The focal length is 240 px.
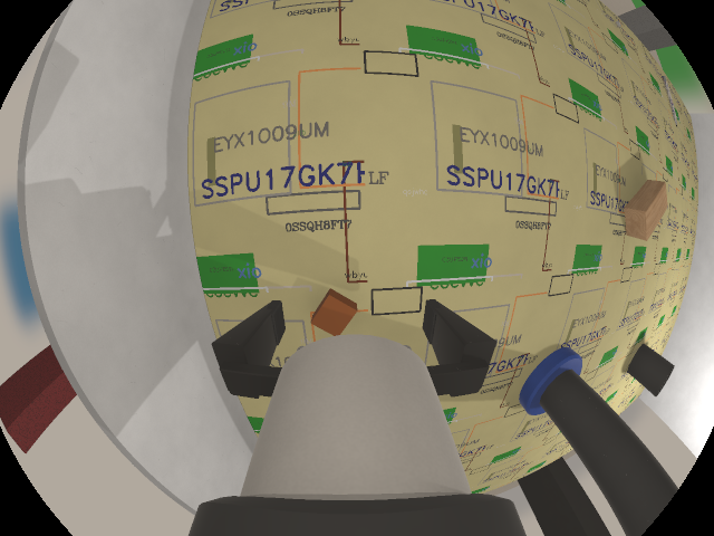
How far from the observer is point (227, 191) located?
0.446ft

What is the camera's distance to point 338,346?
0.066 meters

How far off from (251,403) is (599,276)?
380mm

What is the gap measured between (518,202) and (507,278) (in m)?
0.058

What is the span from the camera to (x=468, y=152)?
0.135 meters

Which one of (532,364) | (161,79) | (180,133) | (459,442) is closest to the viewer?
(161,79)

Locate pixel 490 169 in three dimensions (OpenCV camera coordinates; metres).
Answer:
(0.091, -0.067, 0.139)

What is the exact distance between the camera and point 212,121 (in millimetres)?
121

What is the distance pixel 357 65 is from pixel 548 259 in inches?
8.08

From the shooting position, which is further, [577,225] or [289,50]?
[577,225]

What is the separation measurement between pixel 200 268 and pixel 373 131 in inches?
5.85

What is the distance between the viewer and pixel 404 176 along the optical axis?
139mm

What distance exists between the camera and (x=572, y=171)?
138 mm

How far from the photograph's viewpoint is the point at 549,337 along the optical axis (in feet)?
0.604

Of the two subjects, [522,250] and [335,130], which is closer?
[335,130]

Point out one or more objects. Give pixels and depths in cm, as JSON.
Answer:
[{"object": "block", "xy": [334, 313], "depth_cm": 15.0}]

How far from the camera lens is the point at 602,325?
0.191 metres

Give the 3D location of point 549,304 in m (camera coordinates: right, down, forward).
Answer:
(0.176, 0.033, 0.172)
